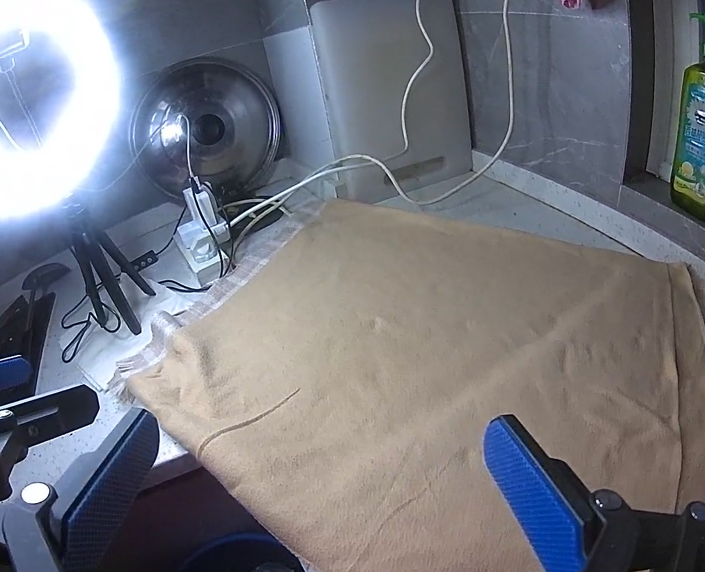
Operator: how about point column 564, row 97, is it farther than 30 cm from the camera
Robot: yes
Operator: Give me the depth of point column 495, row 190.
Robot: ~69.1 cm
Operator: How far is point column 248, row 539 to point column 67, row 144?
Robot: ~60.9 cm
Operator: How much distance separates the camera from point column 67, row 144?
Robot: ~38.2 cm
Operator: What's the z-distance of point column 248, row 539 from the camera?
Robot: ~48.9 cm
